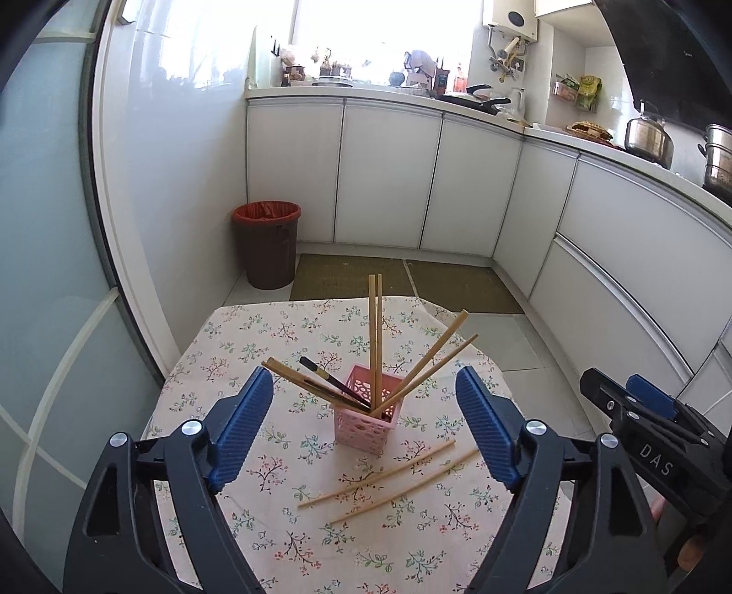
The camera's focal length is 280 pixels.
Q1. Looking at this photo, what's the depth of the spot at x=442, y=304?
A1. Around 111.5 cm.

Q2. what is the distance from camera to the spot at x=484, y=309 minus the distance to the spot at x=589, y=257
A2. Around 42.6 cm deeper.

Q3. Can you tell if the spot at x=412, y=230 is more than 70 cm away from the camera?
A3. yes

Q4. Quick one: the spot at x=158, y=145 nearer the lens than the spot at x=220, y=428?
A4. no

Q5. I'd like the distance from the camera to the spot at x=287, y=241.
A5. Close to 99.9 cm.

